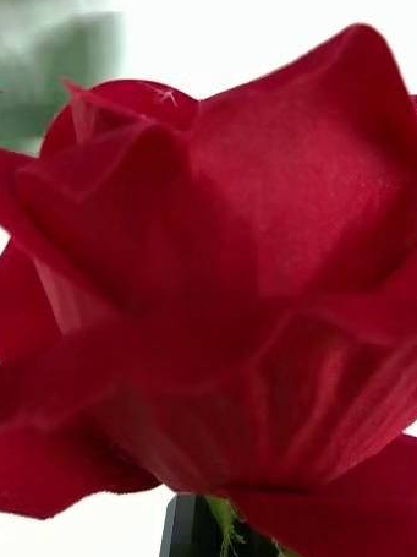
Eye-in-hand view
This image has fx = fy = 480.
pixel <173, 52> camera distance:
27 centimetres
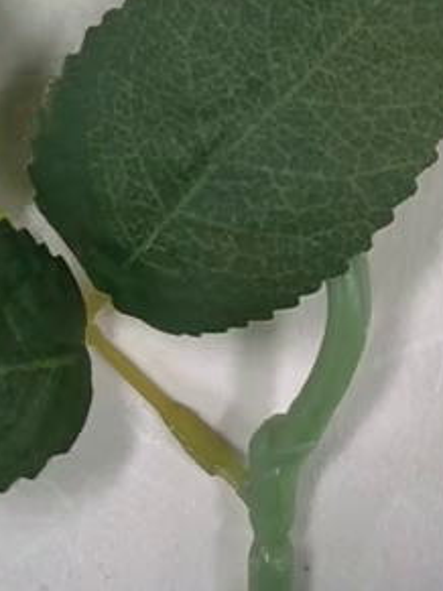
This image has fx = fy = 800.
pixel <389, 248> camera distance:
10 centimetres
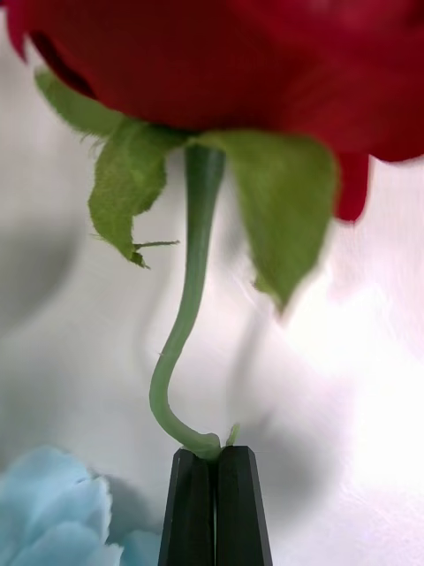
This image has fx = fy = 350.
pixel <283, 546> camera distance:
13 centimetres
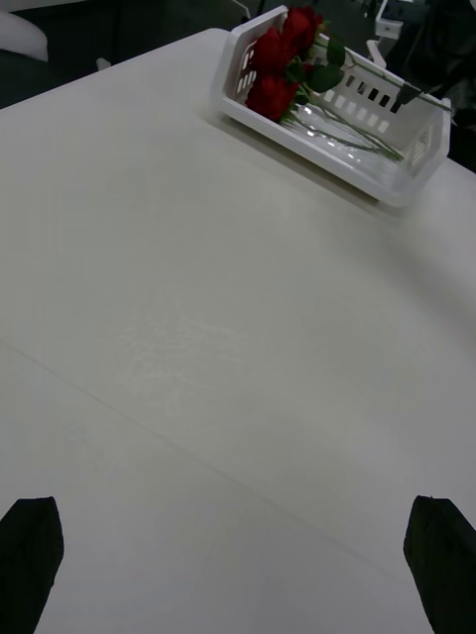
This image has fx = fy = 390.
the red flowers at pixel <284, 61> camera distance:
61 centimetres
